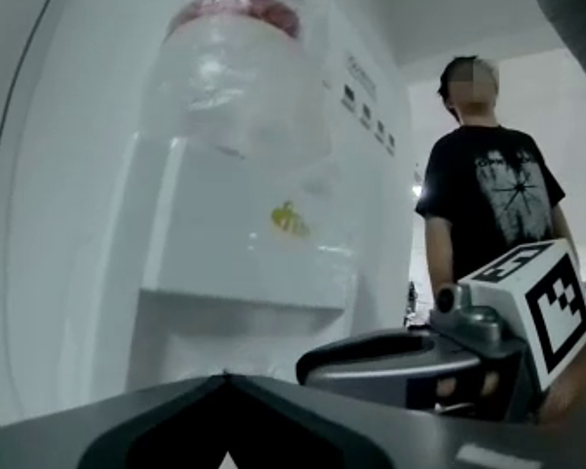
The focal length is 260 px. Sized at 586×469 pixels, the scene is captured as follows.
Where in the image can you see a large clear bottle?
(241,70)

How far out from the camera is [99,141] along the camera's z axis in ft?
1.096

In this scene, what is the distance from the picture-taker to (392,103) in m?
1.393

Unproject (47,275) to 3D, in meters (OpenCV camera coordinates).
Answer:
(-0.346, 0.055, 0.267)

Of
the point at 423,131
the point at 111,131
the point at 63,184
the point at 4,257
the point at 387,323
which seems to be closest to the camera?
the point at 4,257

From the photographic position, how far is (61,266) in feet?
0.932

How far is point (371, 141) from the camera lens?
1103 mm

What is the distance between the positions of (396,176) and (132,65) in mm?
1212

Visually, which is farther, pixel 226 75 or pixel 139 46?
pixel 139 46

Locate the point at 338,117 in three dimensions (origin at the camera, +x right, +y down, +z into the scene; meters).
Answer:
(0.172, -0.413, 0.913)

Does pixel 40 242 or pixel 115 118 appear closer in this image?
pixel 40 242

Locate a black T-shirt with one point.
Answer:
[489, 198]

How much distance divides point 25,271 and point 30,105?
254 millimetres

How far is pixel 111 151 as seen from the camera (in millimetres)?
350

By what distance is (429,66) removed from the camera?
1.490m

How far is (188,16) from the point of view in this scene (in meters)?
0.288

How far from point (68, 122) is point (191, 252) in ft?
1.164

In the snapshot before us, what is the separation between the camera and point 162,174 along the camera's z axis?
0.156 meters

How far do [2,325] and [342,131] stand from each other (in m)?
1.036
